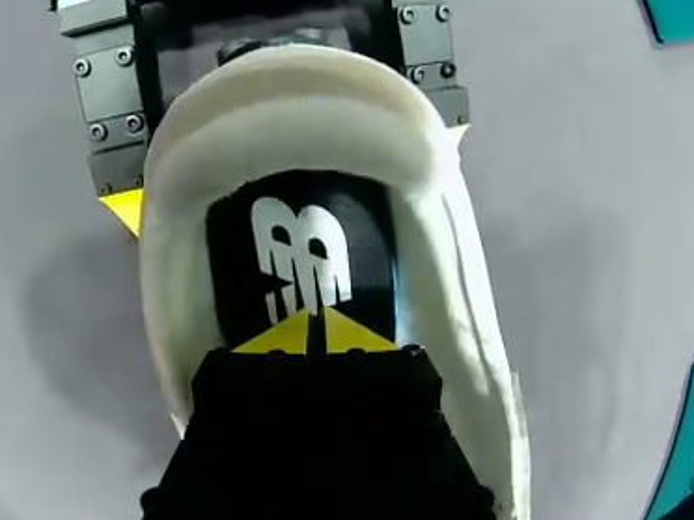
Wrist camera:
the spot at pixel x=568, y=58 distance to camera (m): 0.176
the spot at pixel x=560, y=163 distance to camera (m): 0.186
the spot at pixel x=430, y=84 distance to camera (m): 0.122
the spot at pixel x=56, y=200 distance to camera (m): 0.143
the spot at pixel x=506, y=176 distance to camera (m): 0.181
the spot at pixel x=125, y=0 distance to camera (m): 0.083
